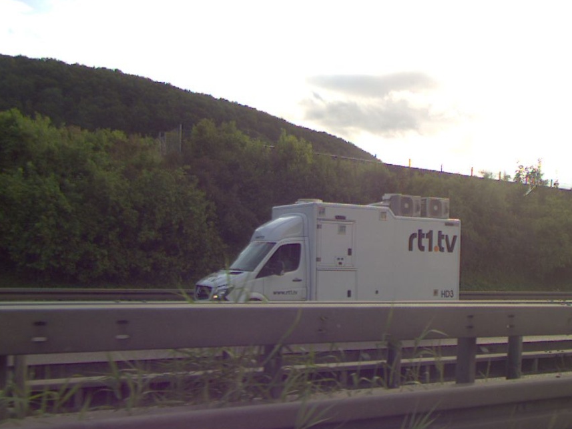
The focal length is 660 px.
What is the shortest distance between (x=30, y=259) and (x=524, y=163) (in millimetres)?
33472

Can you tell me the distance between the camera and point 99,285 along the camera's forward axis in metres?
19.8

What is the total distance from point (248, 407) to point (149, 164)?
76.9 ft

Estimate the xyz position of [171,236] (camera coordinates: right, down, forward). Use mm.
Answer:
(-4163, 794, 24437)

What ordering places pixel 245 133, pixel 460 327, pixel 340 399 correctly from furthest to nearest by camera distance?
pixel 245 133 > pixel 460 327 > pixel 340 399

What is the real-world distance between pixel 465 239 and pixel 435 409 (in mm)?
15480

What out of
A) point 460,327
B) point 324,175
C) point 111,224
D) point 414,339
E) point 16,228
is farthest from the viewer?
point 324,175

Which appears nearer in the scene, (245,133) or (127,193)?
(127,193)

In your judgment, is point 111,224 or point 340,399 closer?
point 340,399

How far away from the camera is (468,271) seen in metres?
18.3

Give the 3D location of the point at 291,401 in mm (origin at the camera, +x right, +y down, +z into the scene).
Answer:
(26, 832, 2991)

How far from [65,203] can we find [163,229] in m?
3.73

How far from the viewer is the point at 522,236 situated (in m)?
34.5

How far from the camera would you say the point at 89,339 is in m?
2.77

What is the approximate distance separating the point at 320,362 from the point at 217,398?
574 millimetres

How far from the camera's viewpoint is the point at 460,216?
18.3m

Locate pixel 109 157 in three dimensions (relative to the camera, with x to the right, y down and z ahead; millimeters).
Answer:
(-6665, -2042, 25594)

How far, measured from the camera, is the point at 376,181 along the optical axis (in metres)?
30.5

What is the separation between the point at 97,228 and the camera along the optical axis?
23.2 meters

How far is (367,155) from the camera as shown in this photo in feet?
124

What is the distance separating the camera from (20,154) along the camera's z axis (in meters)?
24.4

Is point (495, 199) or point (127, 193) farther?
point (495, 199)

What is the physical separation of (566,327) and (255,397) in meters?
2.27
